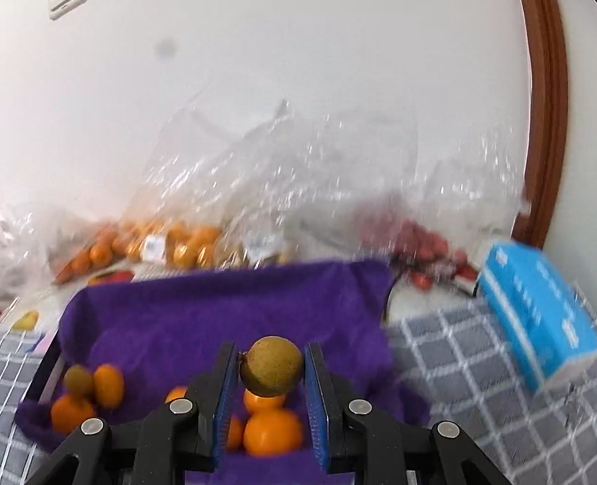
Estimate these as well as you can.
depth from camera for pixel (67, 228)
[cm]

approximately 33.9 cm

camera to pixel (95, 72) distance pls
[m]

approximately 0.336 m

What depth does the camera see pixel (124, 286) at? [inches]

approximately 12.0 in

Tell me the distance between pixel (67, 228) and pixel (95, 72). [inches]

approximately 10.3 in

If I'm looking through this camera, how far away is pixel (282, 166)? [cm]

approximately 33.5 cm

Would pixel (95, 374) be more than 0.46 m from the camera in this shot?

no

